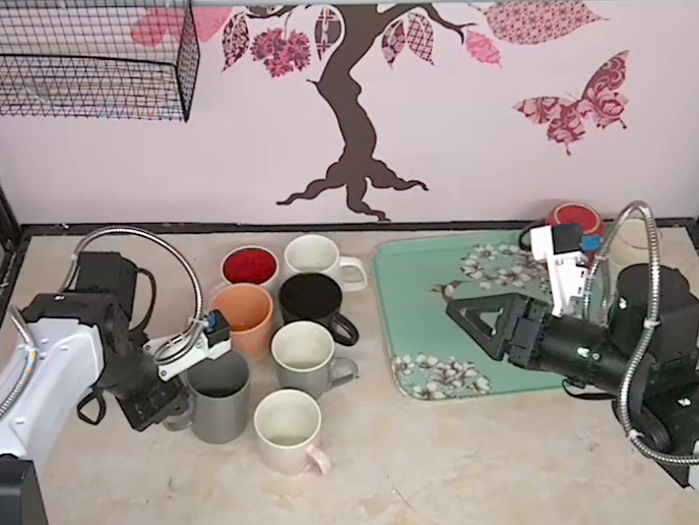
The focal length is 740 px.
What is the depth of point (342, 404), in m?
1.02
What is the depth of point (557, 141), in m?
1.18
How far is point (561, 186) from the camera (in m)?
1.23
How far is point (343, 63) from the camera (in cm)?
105.8
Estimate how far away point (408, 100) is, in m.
1.10
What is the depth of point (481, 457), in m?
0.97
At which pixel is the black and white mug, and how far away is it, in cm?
(304, 297), 101.6 cm
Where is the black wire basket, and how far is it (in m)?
(118, 37), 0.961 m
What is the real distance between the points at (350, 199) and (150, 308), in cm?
53.6
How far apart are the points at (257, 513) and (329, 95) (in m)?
0.60
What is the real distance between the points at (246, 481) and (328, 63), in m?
0.59
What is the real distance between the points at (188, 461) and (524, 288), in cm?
56.8
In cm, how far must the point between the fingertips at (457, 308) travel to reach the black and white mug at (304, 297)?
30.1
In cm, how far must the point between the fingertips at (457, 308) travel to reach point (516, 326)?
9.4
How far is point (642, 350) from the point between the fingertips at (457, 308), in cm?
20.6
